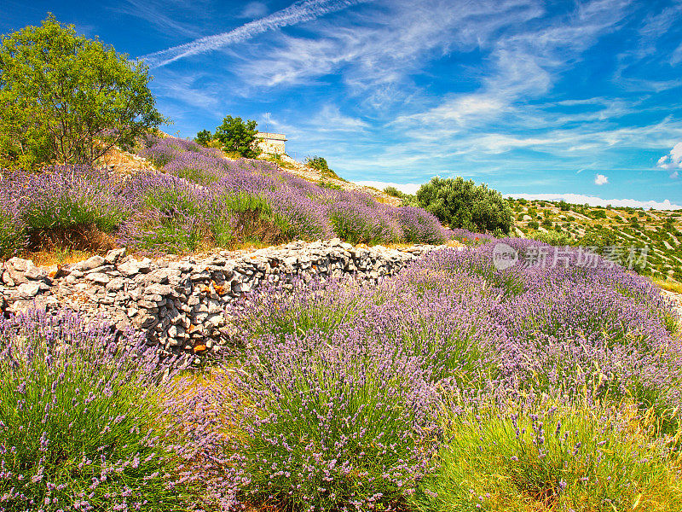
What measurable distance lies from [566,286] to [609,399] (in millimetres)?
2182

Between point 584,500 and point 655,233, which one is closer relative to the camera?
point 584,500

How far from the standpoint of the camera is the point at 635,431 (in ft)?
5.92

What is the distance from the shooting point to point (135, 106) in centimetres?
665

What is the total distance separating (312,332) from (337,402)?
2.84 ft

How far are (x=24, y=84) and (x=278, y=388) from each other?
6489mm

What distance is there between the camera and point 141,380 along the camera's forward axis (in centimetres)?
203

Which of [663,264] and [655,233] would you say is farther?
[655,233]

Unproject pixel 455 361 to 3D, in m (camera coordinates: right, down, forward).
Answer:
(0.96, 0.88, 2.71)

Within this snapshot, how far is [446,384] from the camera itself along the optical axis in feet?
8.27

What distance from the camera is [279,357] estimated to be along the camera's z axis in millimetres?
2430

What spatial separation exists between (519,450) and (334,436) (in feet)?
3.22

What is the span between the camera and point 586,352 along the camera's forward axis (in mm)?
2521

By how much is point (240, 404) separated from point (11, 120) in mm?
5949

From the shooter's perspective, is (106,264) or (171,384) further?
(106,264)

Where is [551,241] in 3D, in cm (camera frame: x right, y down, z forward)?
(801, -57, 1230)

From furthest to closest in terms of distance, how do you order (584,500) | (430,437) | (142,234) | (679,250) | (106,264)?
(679,250) > (142,234) > (106,264) > (430,437) > (584,500)

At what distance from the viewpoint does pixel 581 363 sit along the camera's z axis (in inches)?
101

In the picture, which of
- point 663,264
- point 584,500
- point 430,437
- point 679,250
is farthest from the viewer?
point 679,250

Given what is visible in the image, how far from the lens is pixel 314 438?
1857 millimetres

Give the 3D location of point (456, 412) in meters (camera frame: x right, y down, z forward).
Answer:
(0.72, 0.98, 2.02)

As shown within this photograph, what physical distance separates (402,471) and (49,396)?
6.26ft

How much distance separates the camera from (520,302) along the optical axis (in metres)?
3.85
